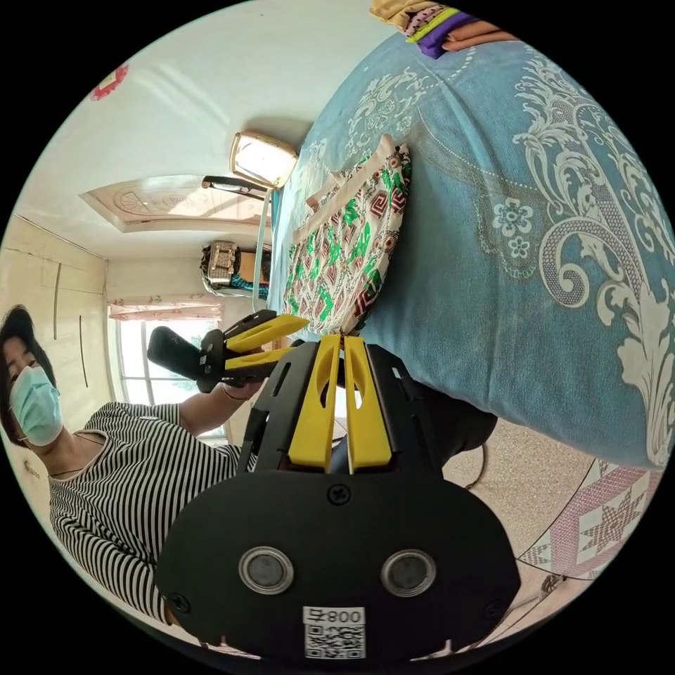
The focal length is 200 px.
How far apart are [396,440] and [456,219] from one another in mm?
202

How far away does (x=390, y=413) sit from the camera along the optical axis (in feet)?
0.240

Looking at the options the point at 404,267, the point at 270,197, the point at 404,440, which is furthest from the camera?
the point at 270,197

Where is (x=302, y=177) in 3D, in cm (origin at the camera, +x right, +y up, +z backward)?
(-14.1, 67.0, -63.2)

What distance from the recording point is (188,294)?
241.4cm

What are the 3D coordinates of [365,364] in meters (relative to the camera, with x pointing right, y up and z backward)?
(0.014, -0.011, -0.097)

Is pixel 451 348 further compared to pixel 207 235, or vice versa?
pixel 207 235

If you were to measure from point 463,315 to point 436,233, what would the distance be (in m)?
0.094

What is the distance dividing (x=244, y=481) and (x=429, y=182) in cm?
29.3

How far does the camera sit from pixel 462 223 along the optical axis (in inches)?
5.74

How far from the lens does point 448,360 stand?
162 mm

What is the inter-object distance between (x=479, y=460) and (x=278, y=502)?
80.3cm

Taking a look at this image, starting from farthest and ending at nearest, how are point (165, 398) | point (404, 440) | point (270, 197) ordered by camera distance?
1. point (165, 398)
2. point (270, 197)
3. point (404, 440)

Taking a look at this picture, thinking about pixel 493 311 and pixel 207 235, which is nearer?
pixel 493 311

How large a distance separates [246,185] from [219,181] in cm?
19.6

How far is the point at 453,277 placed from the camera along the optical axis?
158 mm

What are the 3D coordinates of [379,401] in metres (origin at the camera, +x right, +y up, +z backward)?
(0.018, -0.025, -0.079)

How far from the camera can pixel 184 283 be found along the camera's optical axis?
7.756ft

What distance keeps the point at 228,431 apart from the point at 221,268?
2658mm

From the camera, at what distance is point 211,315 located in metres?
2.629

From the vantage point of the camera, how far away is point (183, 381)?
2.761 meters

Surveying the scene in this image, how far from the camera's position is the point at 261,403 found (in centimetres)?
7.6
